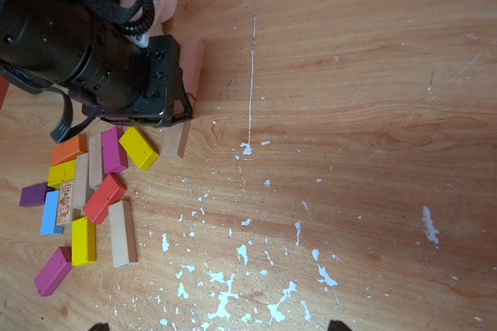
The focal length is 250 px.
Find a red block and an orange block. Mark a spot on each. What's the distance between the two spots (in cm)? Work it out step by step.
Red block: at (110, 192), depth ≈ 32.9 cm
Orange block: at (73, 148), depth ≈ 38.1 cm
Gap across the image ≈ 10.2 cm
Depth gap = 38.1 - 32.9 = 5.2 cm
Total distance = √(gap across the image² + depth gap²) = √(10.2² + 5.2²) = 11.4 cm
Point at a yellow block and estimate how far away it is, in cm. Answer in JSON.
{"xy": [142, 153], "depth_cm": 32.3}
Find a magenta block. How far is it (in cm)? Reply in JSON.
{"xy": [59, 265], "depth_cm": 33.6}
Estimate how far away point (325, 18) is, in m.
0.280
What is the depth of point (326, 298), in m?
0.218
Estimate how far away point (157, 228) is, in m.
0.305
